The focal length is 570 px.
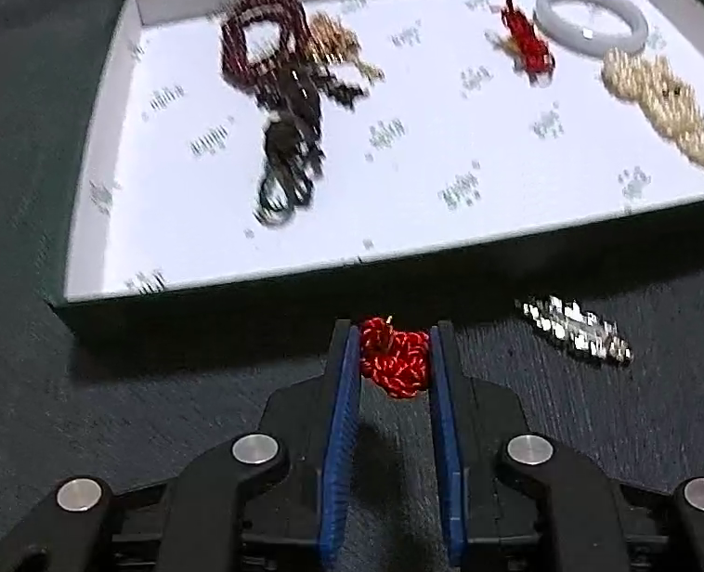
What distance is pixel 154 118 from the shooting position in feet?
0.812

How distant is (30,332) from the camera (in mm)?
190

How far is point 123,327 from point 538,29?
259 millimetres

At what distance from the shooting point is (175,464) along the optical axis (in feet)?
0.546

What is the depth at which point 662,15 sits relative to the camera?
0.295 metres

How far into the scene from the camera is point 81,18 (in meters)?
0.311

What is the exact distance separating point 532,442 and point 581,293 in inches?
5.07

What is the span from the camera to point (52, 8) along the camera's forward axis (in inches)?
12.90

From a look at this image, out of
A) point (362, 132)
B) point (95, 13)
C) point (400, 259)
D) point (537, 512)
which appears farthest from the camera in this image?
point (95, 13)

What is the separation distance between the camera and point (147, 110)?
0.251 metres

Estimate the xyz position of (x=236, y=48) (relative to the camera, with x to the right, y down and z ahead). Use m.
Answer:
(-0.059, -0.115, 0.262)

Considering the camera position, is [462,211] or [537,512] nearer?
[537,512]

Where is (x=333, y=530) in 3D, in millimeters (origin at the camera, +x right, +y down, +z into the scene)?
(-3, 33, 73)

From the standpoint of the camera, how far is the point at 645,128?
9.40 inches

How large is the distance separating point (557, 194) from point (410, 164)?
0.201 feet

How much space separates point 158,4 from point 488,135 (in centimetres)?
19.8

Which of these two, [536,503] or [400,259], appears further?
[400,259]
